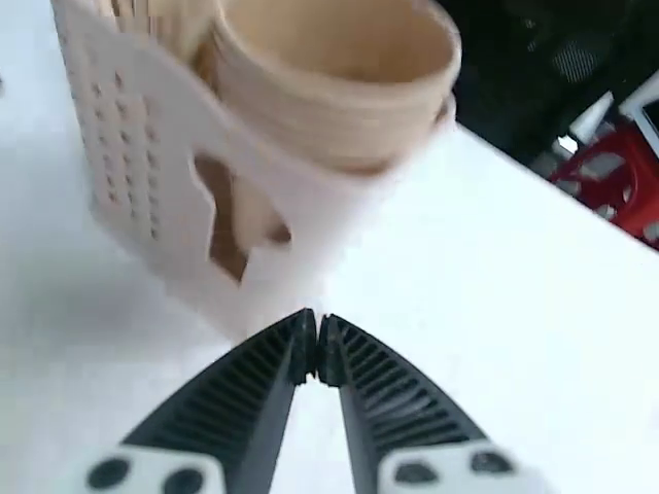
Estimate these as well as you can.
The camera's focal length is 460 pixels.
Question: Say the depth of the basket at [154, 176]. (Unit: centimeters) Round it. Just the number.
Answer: 19

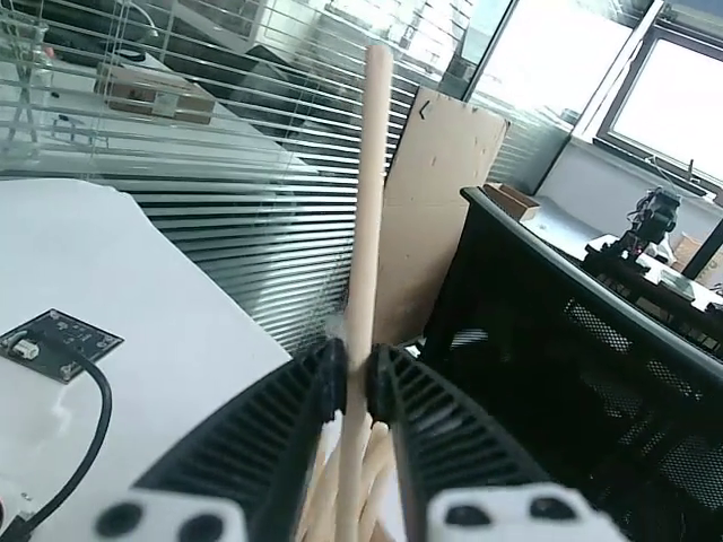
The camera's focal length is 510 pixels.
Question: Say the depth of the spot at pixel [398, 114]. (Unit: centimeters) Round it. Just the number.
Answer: 109

